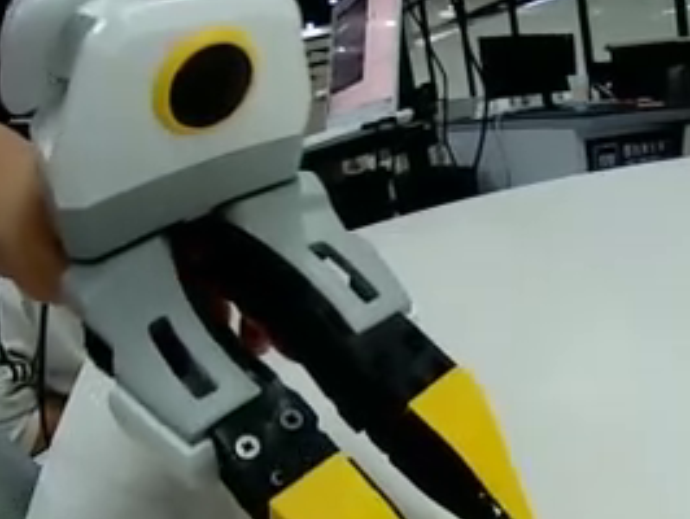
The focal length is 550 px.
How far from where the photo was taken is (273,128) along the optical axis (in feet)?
0.51

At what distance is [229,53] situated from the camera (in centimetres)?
13.1

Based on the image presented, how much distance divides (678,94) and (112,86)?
2.42 meters

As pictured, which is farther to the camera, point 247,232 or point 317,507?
point 247,232

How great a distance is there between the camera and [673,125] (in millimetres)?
1848

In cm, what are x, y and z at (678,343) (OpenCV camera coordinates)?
(15.8, 3.5, 22.6)

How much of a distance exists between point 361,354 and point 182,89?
0.268 feet

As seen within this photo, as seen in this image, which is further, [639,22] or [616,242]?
[639,22]

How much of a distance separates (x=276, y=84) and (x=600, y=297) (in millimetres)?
240

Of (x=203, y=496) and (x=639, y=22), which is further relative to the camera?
(x=639, y=22)

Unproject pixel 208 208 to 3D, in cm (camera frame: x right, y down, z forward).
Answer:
(-4.1, -1.6, 16.1)

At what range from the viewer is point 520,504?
118 mm

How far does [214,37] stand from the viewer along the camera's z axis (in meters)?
0.13

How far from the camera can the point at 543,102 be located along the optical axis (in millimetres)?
2368

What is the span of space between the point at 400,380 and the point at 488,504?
38 mm

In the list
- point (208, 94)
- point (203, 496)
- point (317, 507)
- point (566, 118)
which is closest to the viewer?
point (317, 507)

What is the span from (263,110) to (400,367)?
0.260 ft

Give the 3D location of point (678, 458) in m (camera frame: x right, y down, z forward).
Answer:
(0.113, 0.065, 0.153)

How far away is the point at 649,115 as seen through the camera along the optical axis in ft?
5.88

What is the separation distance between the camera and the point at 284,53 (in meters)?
0.14

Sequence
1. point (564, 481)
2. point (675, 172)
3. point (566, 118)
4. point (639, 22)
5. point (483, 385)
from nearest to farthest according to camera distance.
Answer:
1. point (564, 481)
2. point (483, 385)
3. point (675, 172)
4. point (566, 118)
5. point (639, 22)

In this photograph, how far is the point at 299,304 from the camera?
0.15 m

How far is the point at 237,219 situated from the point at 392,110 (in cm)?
55.8
